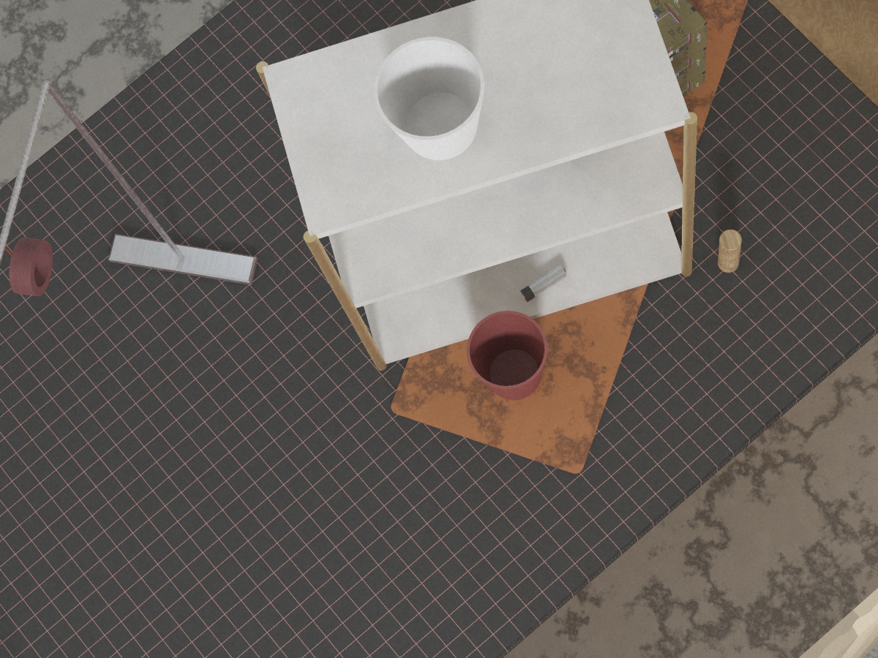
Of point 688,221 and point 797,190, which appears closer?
point 688,221

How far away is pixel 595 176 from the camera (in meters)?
1.810

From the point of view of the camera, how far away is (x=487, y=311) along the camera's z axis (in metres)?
1.998

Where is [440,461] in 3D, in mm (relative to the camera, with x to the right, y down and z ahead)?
(2, 137, 1974)

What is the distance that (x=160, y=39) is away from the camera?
290.2cm

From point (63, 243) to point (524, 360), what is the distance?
52.5 cm

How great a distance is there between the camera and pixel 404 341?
6.560 feet

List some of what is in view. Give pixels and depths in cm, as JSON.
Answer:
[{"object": "cylinder", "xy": [729, 251], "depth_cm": 192.6}]

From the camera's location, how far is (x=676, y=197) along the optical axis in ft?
5.888

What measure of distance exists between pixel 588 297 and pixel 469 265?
23.0 centimetres

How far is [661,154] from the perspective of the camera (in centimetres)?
180.8

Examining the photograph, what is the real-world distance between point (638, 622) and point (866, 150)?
2.723 feet

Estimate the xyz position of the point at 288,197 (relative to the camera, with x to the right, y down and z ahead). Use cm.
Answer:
(-16.3, -14.3, 207.5)

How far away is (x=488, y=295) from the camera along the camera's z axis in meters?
2.003

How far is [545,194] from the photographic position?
181.0 cm

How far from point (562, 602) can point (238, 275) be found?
0.489m

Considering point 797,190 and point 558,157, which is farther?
point 797,190

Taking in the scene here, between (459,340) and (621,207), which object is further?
(459,340)
